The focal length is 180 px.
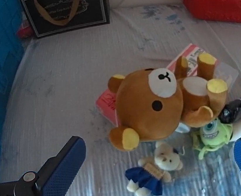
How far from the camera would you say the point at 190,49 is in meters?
0.394

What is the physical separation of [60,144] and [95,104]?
122 mm

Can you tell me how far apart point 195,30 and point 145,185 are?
0.470m

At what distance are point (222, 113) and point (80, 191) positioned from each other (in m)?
0.305

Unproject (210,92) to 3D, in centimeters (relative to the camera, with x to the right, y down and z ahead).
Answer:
(12.4, -0.7, 22.6)

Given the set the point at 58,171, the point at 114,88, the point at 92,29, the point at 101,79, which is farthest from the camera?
the point at 92,29

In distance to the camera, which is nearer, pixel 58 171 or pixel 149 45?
pixel 58 171

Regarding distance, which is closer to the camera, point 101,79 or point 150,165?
point 150,165

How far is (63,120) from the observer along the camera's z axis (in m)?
0.405

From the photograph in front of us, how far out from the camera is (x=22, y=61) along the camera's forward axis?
535 millimetres

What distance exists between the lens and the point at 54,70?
0.493 m

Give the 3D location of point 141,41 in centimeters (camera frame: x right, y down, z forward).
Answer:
(5.8, -16.3, 50.3)

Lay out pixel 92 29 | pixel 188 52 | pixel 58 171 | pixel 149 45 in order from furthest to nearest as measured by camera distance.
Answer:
1. pixel 92 29
2. pixel 149 45
3. pixel 188 52
4. pixel 58 171

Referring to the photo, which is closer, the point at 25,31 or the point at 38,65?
the point at 38,65

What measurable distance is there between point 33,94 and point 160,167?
0.373m

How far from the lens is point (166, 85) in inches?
9.56

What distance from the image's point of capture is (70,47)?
1.753 ft

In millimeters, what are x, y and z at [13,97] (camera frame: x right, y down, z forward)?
(-321, 4, 466)

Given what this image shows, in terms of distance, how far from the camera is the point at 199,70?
285 mm

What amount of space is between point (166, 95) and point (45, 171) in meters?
0.197

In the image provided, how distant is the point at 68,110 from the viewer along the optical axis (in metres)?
0.417

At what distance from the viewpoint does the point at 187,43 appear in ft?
1.563

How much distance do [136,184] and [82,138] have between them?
152 mm
